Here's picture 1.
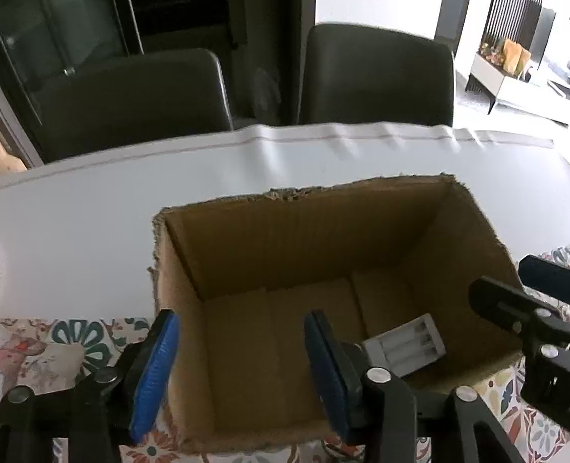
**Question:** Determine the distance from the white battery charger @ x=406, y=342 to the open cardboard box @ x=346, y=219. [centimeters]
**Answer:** ~14.1 cm

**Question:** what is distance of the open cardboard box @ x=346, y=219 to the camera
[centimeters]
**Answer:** ~23.5 cm

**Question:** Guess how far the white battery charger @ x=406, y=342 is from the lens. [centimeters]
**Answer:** ~27.1 cm

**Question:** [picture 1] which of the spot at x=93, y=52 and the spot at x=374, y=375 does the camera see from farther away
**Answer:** the spot at x=93, y=52

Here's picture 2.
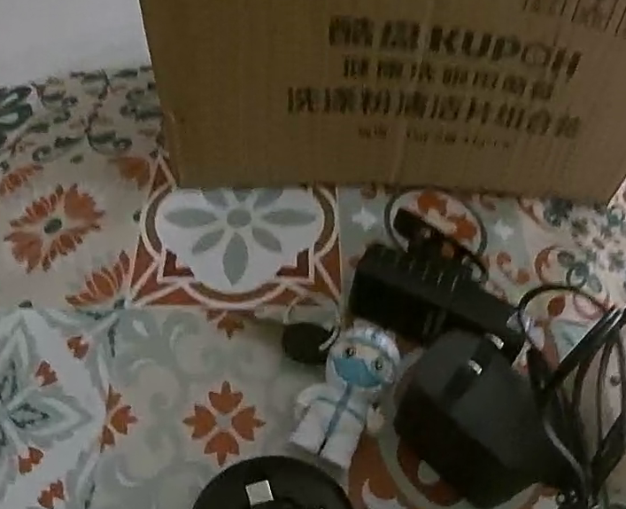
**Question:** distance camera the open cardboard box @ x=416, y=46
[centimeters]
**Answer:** ~20.1 cm

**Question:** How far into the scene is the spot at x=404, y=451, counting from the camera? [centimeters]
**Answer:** ~18.8 cm

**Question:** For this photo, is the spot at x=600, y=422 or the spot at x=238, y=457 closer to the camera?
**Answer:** the spot at x=600, y=422

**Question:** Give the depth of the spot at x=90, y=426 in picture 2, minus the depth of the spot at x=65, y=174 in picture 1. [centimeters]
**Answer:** -22.9 cm

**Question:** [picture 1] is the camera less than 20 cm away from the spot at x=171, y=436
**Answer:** yes

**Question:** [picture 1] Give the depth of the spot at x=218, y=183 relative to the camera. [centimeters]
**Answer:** ~41.1 cm

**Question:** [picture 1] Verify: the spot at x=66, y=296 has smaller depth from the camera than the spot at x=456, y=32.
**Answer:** yes

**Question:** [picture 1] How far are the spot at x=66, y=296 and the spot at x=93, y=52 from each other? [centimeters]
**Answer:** ~126.6 cm

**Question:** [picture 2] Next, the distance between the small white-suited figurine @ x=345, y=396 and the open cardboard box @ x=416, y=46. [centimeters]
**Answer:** ~13.5 cm

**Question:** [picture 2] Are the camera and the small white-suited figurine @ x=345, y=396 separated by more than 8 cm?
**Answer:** yes

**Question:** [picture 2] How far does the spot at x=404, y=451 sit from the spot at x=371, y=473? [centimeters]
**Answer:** ~1.5 cm

